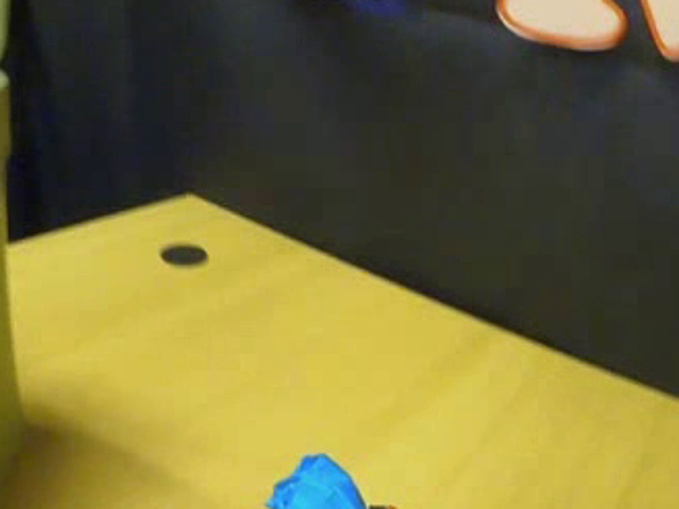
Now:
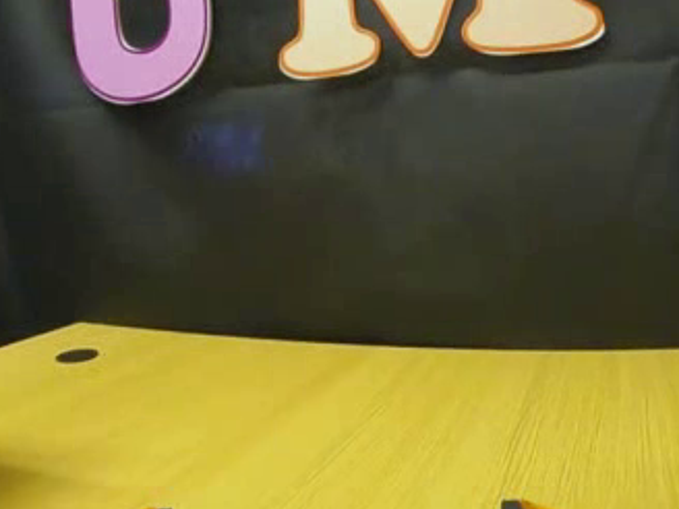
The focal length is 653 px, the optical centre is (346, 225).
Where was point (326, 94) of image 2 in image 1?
[541, 55]
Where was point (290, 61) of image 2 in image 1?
[512, 8]
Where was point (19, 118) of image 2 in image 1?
out of view
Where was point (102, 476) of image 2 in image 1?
[199, 475]
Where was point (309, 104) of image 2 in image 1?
[518, 58]
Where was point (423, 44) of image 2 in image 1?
[675, 43]
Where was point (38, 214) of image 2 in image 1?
[174, 81]
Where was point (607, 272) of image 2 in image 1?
out of view
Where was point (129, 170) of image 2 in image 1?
[286, 56]
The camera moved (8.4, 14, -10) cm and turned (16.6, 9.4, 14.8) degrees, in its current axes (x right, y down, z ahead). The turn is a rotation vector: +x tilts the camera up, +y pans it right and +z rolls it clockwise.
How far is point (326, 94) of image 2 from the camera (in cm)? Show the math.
Same point in image 1: (541, 55)
Lens distortion: too large to triangulate
Depth by eye ≈ 76.1 cm
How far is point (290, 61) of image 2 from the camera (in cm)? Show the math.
Same point in image 1: (512, 8)
Lens distortion: too large to triangulate
Depth by eye ≈ 77.0 cm
